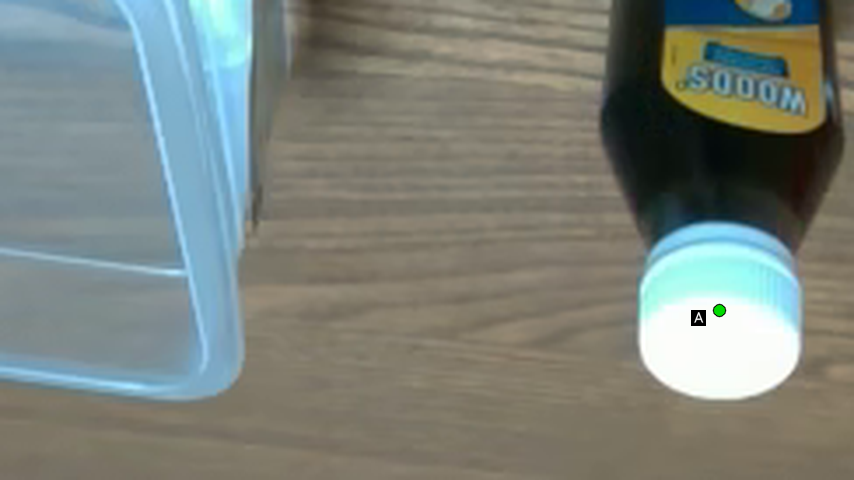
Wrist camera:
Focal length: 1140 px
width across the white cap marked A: 28 millimetres
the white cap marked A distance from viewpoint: 202 millimetres
